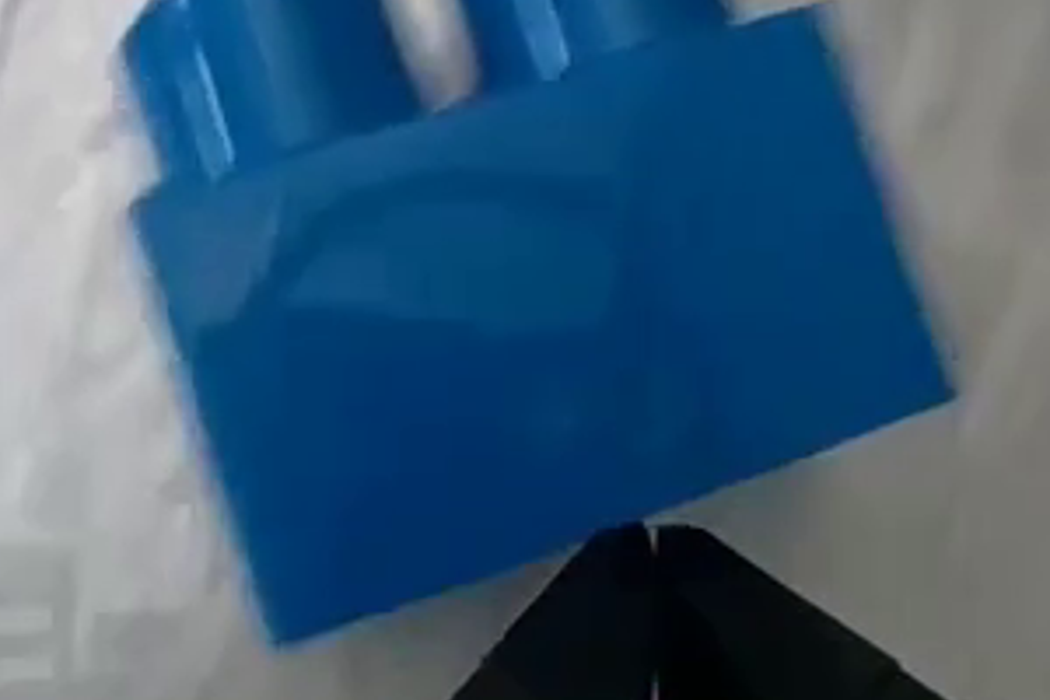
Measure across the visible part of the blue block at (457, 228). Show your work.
Actual span ≈ 5.5 cm
Endpoints: (174, 328), (844, 93)
Span in pixels = √((844 - 174)² + (328 - 93)²) = 710 px
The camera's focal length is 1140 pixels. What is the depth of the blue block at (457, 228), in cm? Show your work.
Depth = focal length × actual span / span in pixels = 1140 × 5.5 / 710 = 8.8 cm
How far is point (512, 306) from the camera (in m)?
0.09
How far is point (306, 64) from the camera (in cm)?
9.1
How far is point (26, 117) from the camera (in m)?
0.12
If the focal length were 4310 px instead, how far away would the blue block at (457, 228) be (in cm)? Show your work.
Depth = focal length × actual span / span in pixels = 4310 × 5.5 / 710 = 33.4 cm
